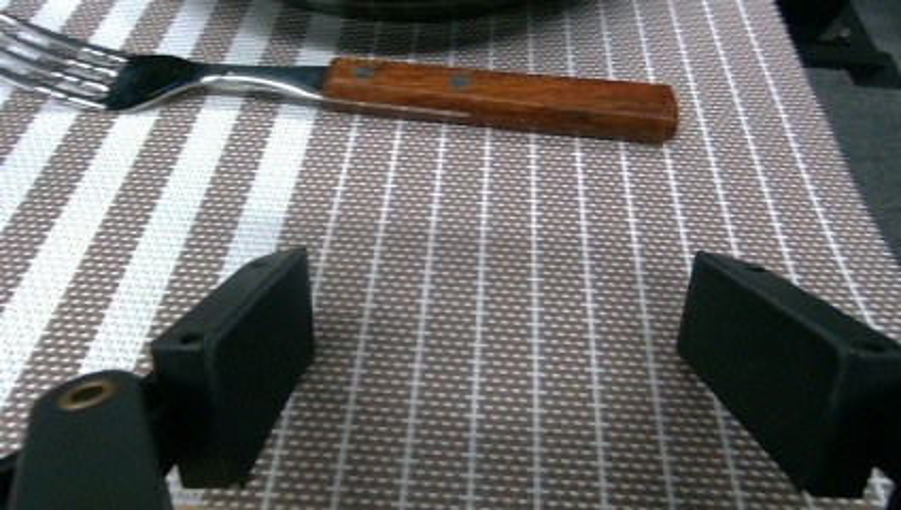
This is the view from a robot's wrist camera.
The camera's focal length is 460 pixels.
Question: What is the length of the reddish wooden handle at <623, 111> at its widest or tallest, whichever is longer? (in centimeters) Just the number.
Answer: 9.7

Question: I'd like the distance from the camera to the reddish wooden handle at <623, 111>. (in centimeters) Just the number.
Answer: 12.4

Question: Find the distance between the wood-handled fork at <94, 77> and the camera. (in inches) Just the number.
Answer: 5.4

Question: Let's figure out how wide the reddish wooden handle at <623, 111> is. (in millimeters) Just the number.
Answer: 15

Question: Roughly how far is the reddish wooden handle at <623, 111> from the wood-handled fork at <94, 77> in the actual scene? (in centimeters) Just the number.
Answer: 15.5

